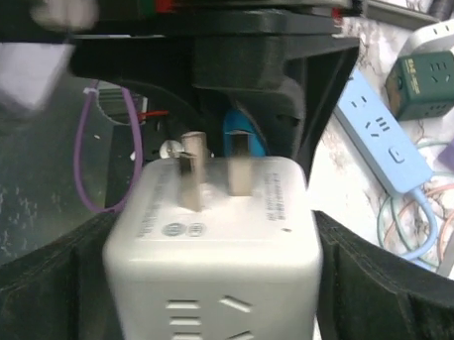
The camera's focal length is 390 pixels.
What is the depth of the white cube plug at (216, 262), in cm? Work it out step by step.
Physical span ≈ 5.6 cm
Edges: (104, 261), (321, 263)
Apparent span = √((321 - 104)² + (263 - 261)²) = 217 px
Distance = focal length · physical span / apparent span = 390 · 5.6 / 217 = 10.1 cm
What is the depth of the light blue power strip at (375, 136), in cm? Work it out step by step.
Physical span ≈ 4.9 cm
Edges: (358, 149), (396, 121)
Apparent span = √((396 - 358)² + (149 - 121)²) = 47 px
Distance = focal length · physical span / apparent span = 390 · 4.9 / 47 = 40.7 cm
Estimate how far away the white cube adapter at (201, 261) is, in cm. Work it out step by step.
Physical span ≈ 5.6 cm
Edges: (104, 261), (321, 263)
Apparent span = √((321 - 104)² + (263 - 261)²) = 217 px
Distance = focal length · physical span / apparent span = 390 · 5.6 / 217 = 10.1 cm
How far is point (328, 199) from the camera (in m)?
0.43
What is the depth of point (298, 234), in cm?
10.0
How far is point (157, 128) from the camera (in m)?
0.47
